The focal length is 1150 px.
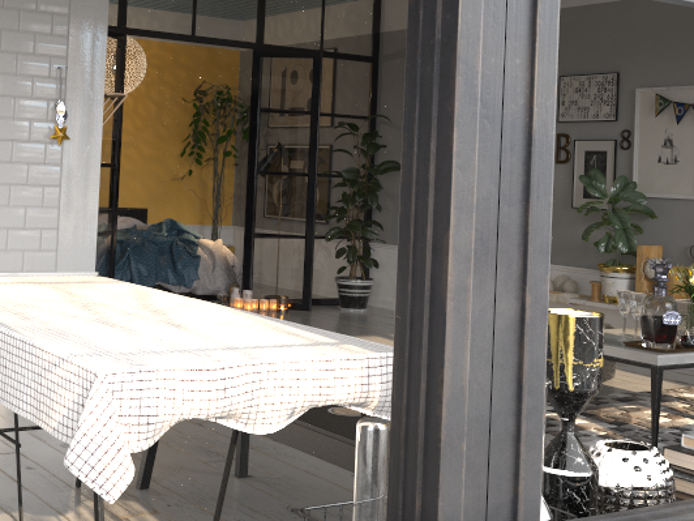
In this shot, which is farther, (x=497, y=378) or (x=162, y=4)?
(x=162, y=4)

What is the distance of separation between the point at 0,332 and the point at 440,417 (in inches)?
81.0

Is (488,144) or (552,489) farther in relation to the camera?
(552,489)

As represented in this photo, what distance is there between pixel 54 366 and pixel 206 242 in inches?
331

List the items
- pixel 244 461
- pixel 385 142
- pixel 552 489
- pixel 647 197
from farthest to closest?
pixel 385 142 > pixel 647 197 > pixel 244 461 > pixel 552 489

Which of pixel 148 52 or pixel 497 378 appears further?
pixel 148 52

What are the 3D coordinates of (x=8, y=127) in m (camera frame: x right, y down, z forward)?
(-1.85, -0.72, 6.18)

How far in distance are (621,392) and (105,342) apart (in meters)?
4.92

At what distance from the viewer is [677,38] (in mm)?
8190

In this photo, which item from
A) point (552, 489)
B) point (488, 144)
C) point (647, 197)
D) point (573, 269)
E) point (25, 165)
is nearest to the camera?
point (488, 144)

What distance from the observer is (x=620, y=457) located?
54.2 inches

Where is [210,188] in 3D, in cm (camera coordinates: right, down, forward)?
(-156, -82, 1312)

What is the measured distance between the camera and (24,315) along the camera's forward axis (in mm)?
3106

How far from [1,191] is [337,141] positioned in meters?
5.05

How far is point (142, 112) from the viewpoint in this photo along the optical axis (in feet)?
41.1

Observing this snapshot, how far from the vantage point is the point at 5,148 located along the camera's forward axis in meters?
6.19

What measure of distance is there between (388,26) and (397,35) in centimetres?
18

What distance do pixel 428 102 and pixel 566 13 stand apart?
8398 mm

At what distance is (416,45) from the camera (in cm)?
103

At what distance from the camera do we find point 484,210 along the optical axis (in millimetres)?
1027

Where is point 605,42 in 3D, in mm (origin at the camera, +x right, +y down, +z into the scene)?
(1965, -1653, 8732)

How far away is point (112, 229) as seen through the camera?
9.55 m

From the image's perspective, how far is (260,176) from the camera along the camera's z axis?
10.3 metres
